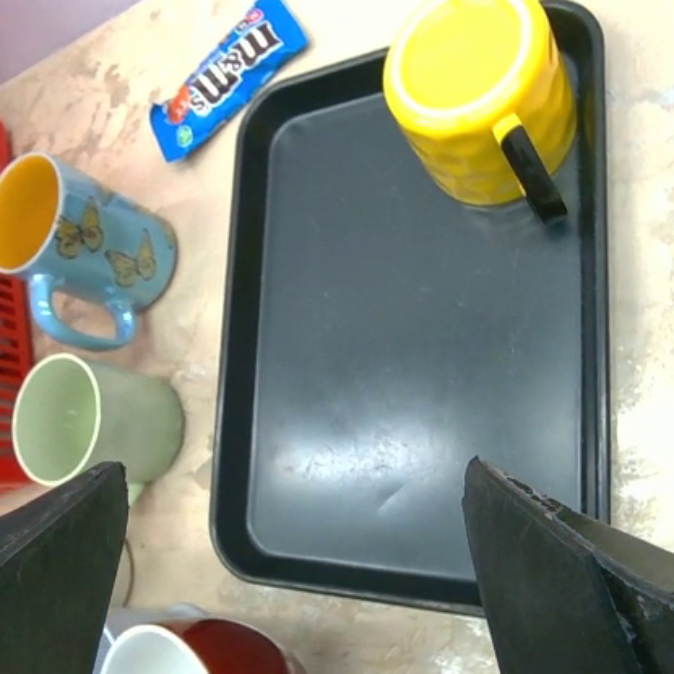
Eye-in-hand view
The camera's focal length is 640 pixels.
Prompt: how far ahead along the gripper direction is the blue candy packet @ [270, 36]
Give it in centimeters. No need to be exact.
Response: 42 cm

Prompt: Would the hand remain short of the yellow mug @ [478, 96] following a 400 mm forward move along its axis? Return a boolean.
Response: False

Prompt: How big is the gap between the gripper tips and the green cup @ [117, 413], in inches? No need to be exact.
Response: 11 in

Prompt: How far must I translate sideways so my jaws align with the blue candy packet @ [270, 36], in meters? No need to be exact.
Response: Left: 0.02 m

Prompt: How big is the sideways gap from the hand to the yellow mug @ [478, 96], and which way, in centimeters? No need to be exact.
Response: Right: 9 cm

